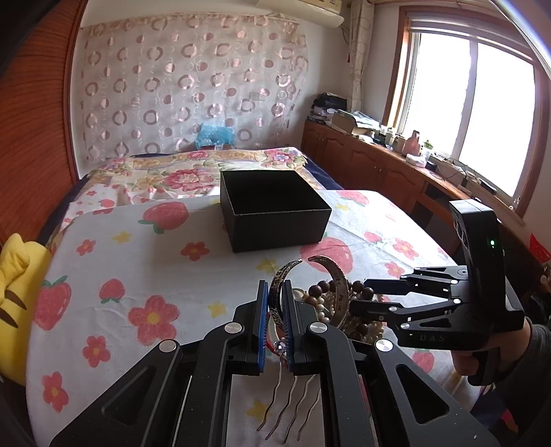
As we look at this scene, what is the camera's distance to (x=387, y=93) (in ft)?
4.83

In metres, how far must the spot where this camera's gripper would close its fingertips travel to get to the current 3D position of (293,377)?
0.09

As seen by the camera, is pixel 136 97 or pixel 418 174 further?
pixel 136 97

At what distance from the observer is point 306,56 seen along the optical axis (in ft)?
5.26

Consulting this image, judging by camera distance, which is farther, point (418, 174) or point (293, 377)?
point (418, 174)

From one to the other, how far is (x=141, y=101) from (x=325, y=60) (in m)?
1.91

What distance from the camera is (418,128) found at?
1.45m

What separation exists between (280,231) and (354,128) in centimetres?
168.9

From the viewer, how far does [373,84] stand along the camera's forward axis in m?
1.57

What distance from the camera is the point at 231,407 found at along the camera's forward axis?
12.2cm

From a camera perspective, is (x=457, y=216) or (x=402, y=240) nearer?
(x=457, y=216)

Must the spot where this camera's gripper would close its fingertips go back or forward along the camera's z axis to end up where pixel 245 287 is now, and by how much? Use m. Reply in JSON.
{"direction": "forward", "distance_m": 0.091}

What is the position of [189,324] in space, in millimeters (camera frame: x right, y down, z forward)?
(-81, 85, 175)

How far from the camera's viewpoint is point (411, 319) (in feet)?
0.44

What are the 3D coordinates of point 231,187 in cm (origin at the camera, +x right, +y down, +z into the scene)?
(-6.9, -7.3, 32.6)

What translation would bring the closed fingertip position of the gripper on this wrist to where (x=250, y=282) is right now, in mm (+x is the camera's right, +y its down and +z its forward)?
(-27, 19, 98)

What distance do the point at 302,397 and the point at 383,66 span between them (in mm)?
2406

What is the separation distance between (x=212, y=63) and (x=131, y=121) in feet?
2.99

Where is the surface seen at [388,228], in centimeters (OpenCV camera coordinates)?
(21.7, -1.1, 36.7)

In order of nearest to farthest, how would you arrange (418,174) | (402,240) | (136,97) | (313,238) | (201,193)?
1. (313,238)
2. (402,240)
3. (201,193)
4. (418,174)
5. (136,97)

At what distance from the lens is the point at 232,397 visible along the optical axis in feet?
0.42

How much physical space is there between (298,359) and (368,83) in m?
2.42

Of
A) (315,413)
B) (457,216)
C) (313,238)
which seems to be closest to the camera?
(315,413)

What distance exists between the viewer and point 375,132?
63.04 inches

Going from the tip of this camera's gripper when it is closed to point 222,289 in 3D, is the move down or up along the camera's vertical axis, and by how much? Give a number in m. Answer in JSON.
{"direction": "down", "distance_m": 0.024}

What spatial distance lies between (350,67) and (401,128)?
2.709 ft

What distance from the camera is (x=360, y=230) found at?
34.3cm
